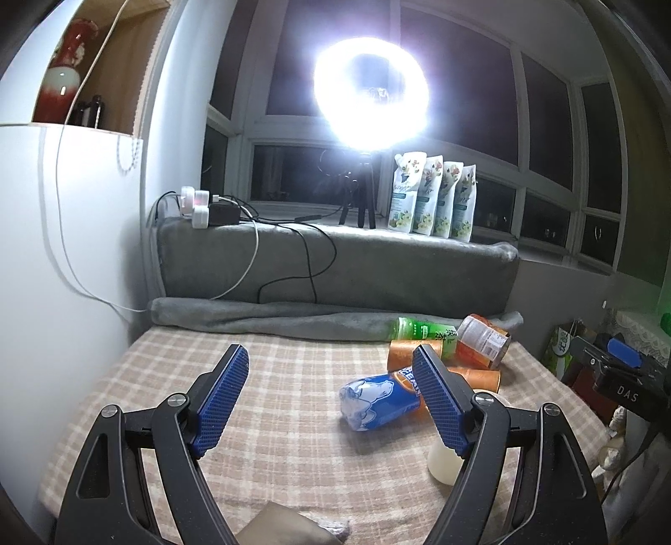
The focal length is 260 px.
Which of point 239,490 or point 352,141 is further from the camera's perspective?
point 352,141

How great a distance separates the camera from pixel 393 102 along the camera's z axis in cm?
50.6

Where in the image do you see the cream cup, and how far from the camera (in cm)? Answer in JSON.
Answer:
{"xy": [445, 463], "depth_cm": 19.7}

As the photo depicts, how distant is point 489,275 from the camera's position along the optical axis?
20.30 inches

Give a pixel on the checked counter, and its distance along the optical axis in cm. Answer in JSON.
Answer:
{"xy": [272, 418], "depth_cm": 28.7}

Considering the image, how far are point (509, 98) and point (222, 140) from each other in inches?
66.84

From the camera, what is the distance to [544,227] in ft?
4.20

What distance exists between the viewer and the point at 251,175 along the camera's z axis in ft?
3.78

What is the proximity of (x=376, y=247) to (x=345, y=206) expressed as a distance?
0.14 meters

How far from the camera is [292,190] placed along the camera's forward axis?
121.3cm

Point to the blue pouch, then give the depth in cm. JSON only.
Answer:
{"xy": [380, 403], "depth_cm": 26.2}

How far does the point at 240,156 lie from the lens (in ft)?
3.48

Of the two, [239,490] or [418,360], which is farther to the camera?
[239,490]

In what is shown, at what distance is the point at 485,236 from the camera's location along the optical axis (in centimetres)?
127.7

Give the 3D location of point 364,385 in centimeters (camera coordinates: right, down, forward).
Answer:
(3.8, 12.3, 27.6)

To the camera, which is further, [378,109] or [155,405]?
[378,109]

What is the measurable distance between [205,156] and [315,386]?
0.91 m

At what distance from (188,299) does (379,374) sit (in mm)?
385

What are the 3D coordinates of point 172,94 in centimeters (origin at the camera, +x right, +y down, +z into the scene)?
(-38.4, -44.7, 41.6)

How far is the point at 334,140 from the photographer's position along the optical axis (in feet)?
3.58
